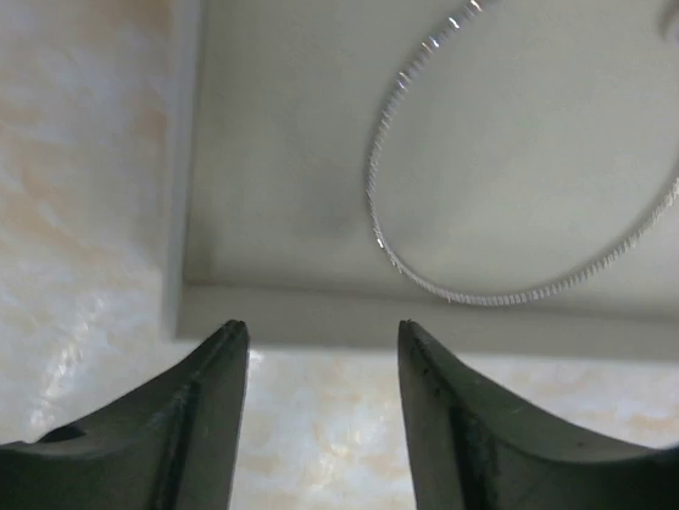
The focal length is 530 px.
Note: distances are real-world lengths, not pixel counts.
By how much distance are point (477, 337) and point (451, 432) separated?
0.134 metres

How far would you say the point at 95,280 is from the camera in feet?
0.556

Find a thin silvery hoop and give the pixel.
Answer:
(539,144)

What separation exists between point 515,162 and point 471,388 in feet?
0.319

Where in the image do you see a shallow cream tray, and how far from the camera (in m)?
(467, 325), 0.208 m

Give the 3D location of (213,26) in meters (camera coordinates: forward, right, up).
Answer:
(0.133, -0.032, 0.058)

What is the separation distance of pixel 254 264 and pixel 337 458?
11.9 centimetres

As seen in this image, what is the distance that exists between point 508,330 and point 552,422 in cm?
13.8

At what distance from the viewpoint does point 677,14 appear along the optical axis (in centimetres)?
15.1

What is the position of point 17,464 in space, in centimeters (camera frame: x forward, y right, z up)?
(4.1, -2.6, -1.7)

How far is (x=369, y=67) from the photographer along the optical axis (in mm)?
145

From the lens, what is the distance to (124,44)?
132 mm

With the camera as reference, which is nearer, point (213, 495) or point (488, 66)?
point (213, 495)

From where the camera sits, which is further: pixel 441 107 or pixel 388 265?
pixel 388 265

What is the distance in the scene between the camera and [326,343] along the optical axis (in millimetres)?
201

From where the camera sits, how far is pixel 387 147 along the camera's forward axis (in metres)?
0.159

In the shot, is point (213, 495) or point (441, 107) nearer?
point (213, 495)

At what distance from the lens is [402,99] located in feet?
0.497

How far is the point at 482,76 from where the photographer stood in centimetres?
15.2
